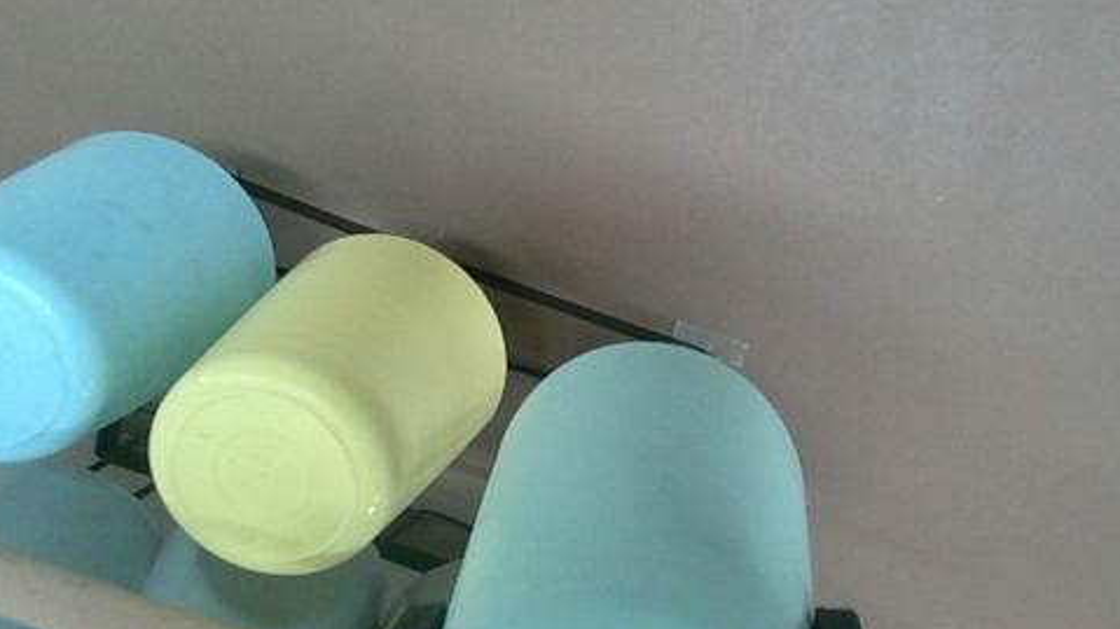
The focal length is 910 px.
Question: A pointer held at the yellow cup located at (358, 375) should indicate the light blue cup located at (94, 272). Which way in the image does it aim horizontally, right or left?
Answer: left

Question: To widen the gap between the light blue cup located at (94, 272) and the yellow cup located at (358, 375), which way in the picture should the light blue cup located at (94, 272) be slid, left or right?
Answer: left

